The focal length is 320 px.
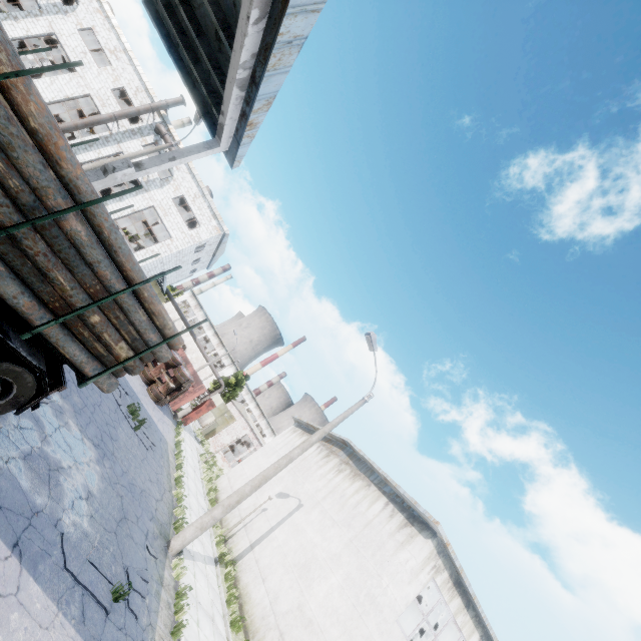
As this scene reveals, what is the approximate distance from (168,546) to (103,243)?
10.2 metres

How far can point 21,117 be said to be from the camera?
3.75m

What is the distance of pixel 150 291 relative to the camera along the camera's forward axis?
5.86 metres

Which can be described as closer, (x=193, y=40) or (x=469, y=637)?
(x=193, y=40)

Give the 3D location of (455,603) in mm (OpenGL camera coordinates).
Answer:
(5484, -11518, -13047)

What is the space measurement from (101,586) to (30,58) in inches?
3361

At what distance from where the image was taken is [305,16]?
20.4 feet

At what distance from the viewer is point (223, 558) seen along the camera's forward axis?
1600cm

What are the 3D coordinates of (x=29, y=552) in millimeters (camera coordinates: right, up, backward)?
(-4723, -3764, -5203)

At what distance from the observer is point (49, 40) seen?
37.4 metres

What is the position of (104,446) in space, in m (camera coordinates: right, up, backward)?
(-6.91, -4.02, -10.26)

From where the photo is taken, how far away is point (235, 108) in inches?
347

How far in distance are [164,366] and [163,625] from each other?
17565mm

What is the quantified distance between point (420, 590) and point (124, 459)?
12095 millimetres

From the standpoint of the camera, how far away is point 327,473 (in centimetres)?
1933

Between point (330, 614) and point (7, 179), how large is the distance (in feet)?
50.2

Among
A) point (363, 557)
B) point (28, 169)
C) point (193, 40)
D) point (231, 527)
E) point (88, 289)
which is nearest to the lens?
point (28, 169)

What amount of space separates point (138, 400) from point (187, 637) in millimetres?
12390

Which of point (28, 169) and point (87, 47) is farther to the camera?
point (87, 47)

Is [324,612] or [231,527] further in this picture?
[231,527]

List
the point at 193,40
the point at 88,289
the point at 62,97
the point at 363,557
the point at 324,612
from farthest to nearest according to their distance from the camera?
the point at 62,97 > the point at 363,557 > the point at 324,612 > the point at 193,40 > the point at 88,289

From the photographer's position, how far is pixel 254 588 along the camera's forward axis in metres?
14.2

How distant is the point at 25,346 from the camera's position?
217 inches
